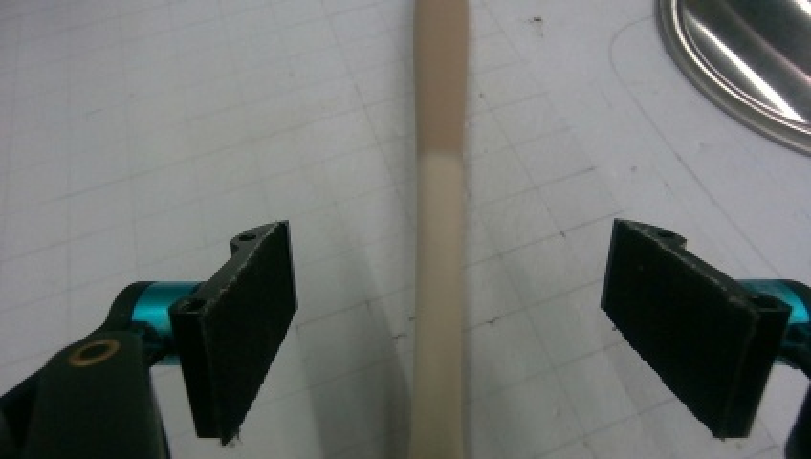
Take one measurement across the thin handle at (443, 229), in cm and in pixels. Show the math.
Real span ≈ 1.7 cm
Edge pixels: (418, 229), (465, 229)
Span in pixels = 465 − 418 = 47 px
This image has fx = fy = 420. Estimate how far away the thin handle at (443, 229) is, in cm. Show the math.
Distance = focal length × real span / span in pixels = 420 × 1.7 / 47 = 15.2 cm
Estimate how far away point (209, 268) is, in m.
0.144
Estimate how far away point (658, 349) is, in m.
0.080
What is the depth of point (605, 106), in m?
0.167
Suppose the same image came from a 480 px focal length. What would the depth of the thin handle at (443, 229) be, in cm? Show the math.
Distance = focal length × real span / span in pixels = 480 × 1.7 / 47 = 17.4 cm
